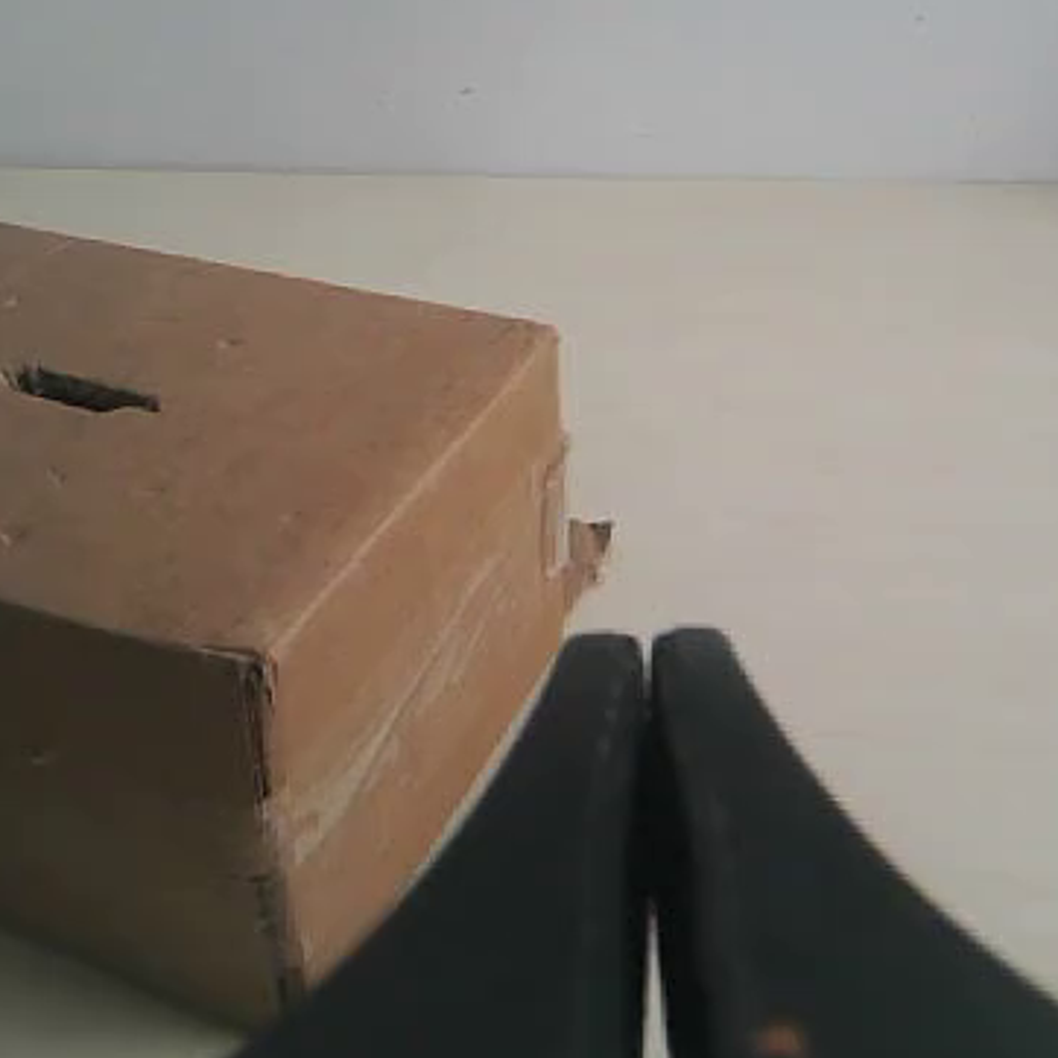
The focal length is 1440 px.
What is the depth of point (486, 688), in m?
0.356
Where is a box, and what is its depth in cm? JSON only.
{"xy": [138, 583], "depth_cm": 26.9}
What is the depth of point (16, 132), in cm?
72.6
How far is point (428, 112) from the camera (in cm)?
70.0
